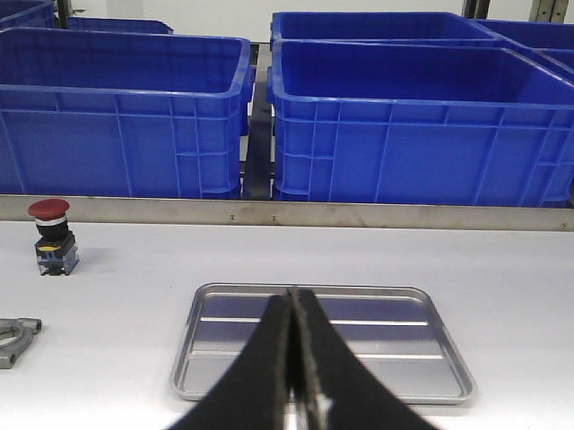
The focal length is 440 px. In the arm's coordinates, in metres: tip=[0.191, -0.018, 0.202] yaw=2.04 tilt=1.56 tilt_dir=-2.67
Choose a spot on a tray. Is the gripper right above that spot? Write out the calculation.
Tray: pixel (393, 329)
Spot straight below the gripper: below the picture
Gap right in the picture ≈ 0.102 m
Gap up in the picture ≈ 0.246 m
Picture right, in the arm's axes = (cos(yaw), sin(yaw)) = (cos(2.04), sin(2.04)) = (-0.452, 0.892)
Picture up, in the arm's axes = (-sin(yaw), cos(yaw)) = (-0.892, -0.452)
Move = gap right · picture right + gap up · picture up = 0.102 · (-0.452, 0.892) + 0.246 · (-0.892, -0.452) = (-0.266, -0.020) m
Goal = tip + move = (0.191, -0.018) + (-0.266, -0.020) = (-0.075, -0.038) m
Distance to move = √((-0.266)² + (-0.020)²) = 0.267 m
Lined up (within 0.02 m)? 0.267 ≥ 0.02, so no
